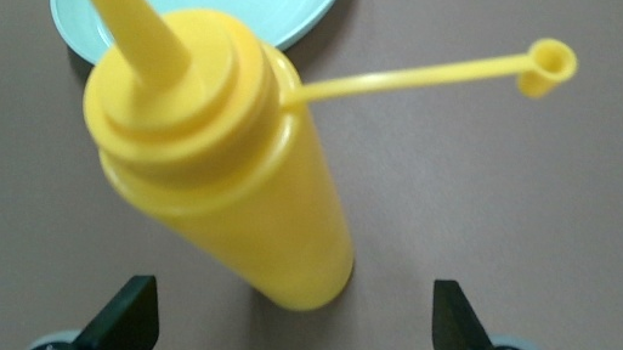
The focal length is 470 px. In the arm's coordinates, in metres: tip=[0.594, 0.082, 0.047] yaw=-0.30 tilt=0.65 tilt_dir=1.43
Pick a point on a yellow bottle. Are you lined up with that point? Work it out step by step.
Yellow bottle: at (202, 147)
Going straight down, the gripper lands at: (300, 290)
Offset right in the image ≈ -0.001 m
Offset up in the image ≈ 0.008 m
Image right, in the arm's axes = (cos(yaw), sin(yaw)) = (cos(-0.30), sin(-0.30)) = (0.955, -0.296)
Image up, in the arm's axes = (-sin(yaw), cos(yaw)) = (0.296, 0.955)
Move = offset right · image right + offset up · image up = -0.001 · (0.955, -0.296) + 0.008 · (0.296, 0.955) = (0.001, 0.008) m
New position = tip + move = (0.594, 0.082) + (0.001, 0.008) = (0.595, 0.090) m
Length of the move = √(0.001² + 0.008²) = 0.008 m
Lined up (within 0.02 m)? 0.008 < 0.02, so yes
